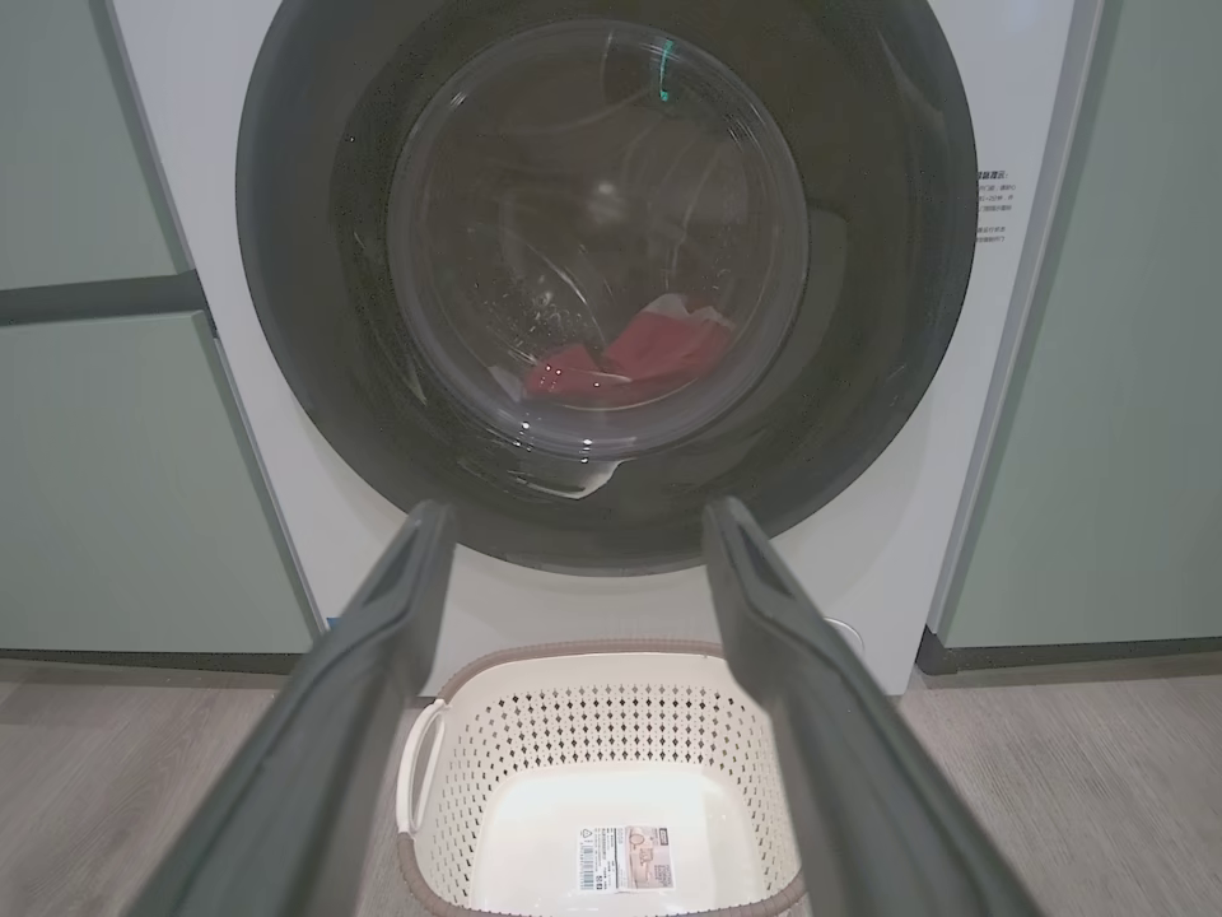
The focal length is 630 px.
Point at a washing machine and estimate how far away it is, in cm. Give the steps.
Position in the image: (606, 240)
Edge pixels: (223, 346), (1008, 346)
Apparent size = 1008 - 223 = 785 px
Physical size ≈ 64.0 cm
Depth = focal length · physical size / apparent size = 630 · 64.0 / 785 = 51.4 cm
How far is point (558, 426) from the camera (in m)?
0.566
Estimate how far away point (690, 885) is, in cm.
55.4
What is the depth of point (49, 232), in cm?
48.3
